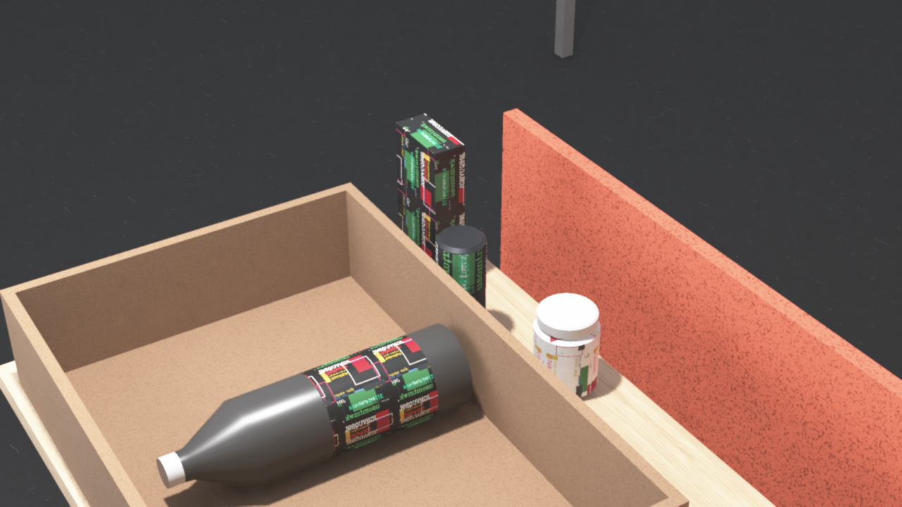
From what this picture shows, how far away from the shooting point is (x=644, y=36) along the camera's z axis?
3731 mm

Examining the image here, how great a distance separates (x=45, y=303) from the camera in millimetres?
1484

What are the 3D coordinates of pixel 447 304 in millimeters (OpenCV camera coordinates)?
(-3, 52, 1477)

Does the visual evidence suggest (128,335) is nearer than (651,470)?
No

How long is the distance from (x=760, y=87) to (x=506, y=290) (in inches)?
78.74

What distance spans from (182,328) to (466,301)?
0.346m

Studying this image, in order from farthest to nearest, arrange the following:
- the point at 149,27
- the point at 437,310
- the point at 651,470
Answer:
1. the point at 149,27
2. the point at 437,310
3. the point at 651,470

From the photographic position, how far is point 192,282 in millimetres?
1570

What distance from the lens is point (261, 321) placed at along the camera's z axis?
1.613 meters

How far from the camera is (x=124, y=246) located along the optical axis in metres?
2.931

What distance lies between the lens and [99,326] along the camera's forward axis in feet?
5.031

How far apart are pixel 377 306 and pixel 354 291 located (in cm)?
3.9

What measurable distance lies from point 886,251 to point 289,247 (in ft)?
5.466

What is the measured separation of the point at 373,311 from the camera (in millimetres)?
1628

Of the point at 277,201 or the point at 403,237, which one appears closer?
the point at 403,237

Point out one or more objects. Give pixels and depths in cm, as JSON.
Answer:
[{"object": "box", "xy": [428, 180], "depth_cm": 157.9}, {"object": "jar", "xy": [569, 340], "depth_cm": 145.7}]

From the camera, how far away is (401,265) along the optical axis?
1549 millimetres

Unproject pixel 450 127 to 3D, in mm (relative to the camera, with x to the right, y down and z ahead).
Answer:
(-1, -289, 3334)
